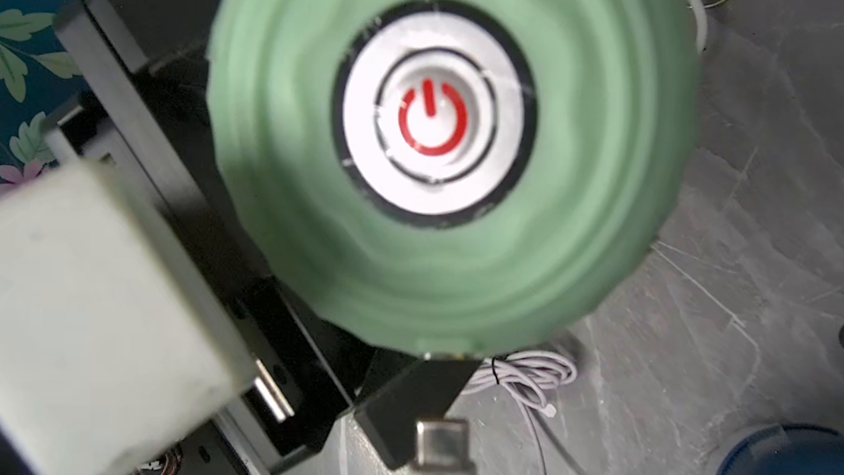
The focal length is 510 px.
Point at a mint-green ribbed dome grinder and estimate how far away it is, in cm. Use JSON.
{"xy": [454, 63], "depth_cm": 7.4}
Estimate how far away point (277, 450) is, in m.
0.134
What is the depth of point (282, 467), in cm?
13.8
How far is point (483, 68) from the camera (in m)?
0.074
